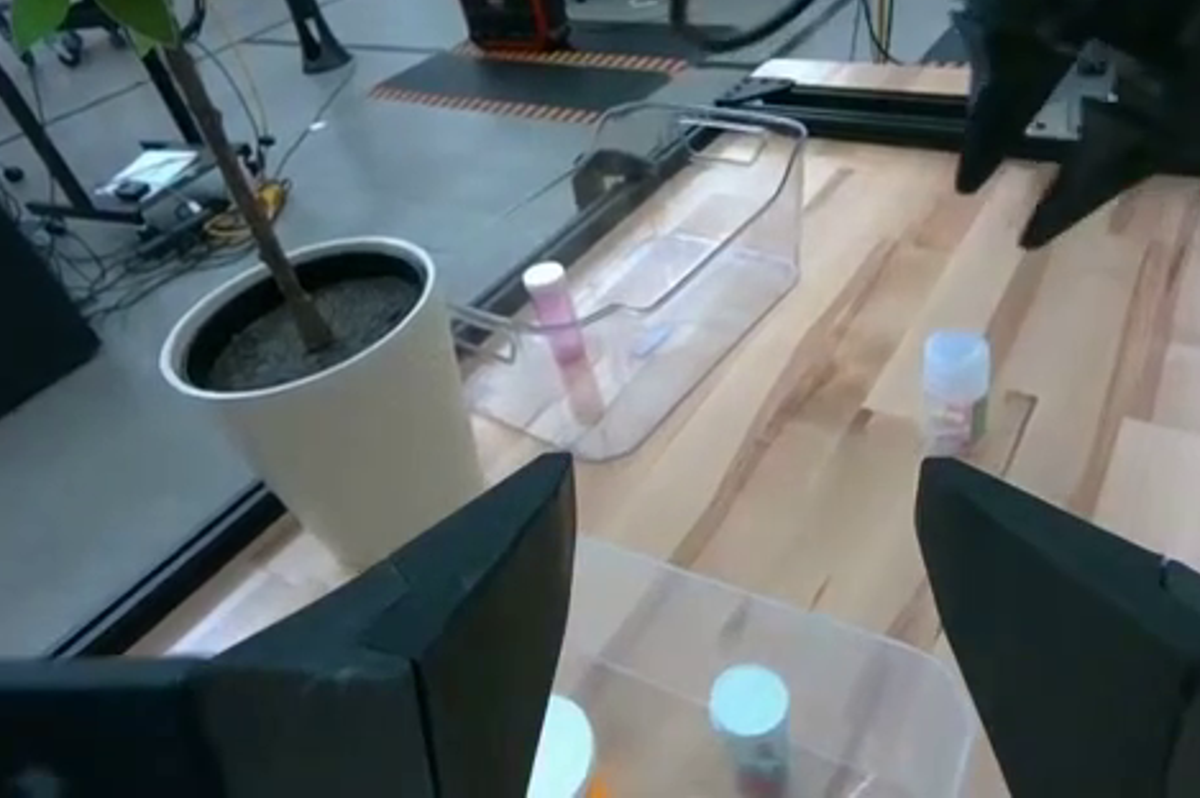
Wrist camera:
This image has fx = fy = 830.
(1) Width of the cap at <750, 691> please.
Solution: 2.7 cm
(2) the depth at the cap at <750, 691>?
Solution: 28.2 cm
